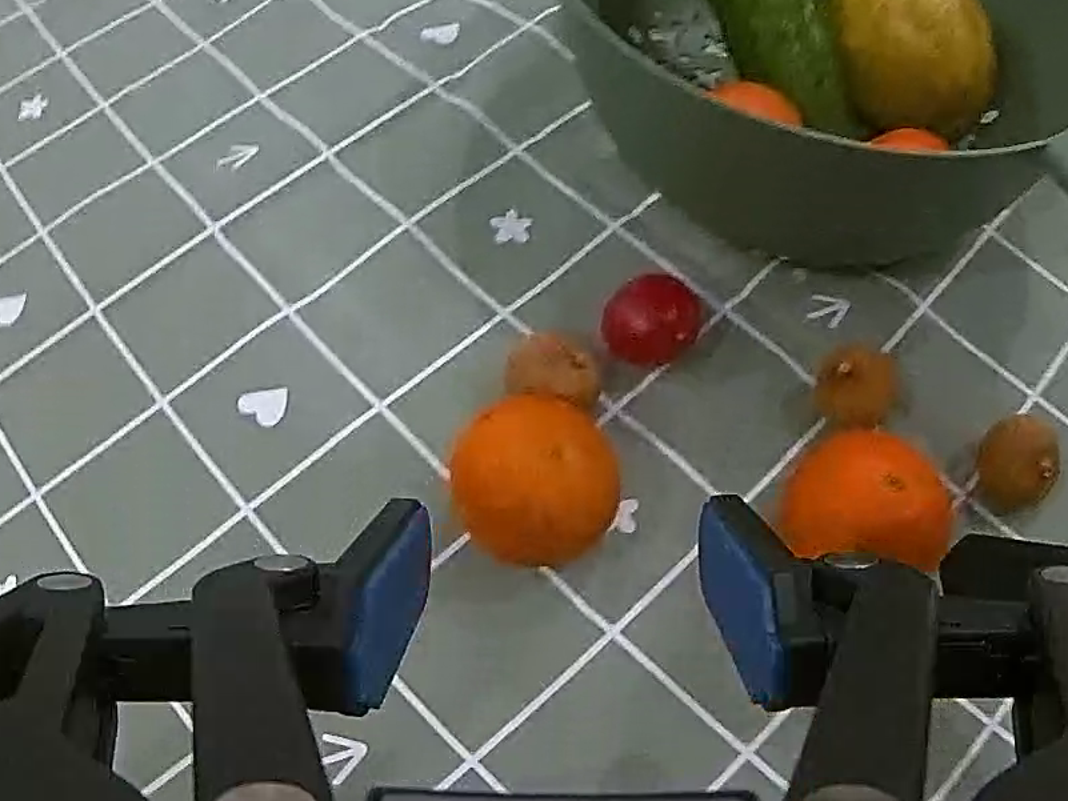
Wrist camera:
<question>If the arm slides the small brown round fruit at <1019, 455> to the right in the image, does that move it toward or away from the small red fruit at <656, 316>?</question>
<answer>away from</answer>
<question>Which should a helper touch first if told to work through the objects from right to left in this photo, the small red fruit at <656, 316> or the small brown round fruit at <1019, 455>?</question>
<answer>the small brown round fruit</answer>
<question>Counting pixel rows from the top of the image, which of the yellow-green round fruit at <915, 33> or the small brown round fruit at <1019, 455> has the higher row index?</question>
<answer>the small brown round fruit</answer>
